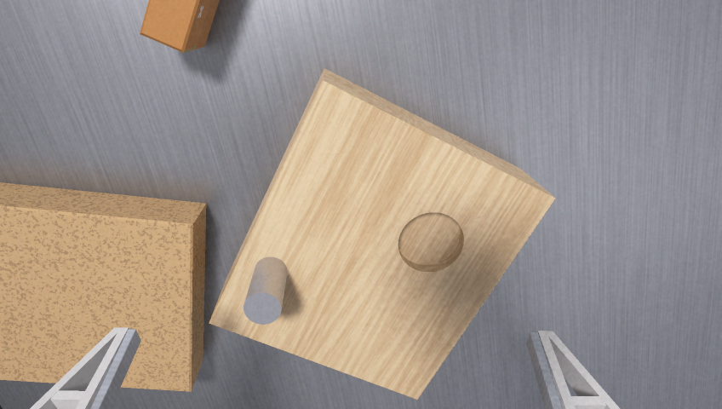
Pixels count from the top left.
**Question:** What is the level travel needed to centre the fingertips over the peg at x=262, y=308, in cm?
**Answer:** 3cm

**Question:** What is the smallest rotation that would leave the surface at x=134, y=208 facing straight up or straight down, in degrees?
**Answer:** 90°

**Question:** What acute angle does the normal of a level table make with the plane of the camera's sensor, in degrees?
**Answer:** 68°

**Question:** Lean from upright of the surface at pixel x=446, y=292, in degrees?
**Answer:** 90°

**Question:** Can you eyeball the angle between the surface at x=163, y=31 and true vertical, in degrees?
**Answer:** 90°

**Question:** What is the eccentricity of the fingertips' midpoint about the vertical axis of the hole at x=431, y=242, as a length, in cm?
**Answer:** 4cm

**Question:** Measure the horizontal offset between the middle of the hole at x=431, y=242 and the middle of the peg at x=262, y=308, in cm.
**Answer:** 6cm

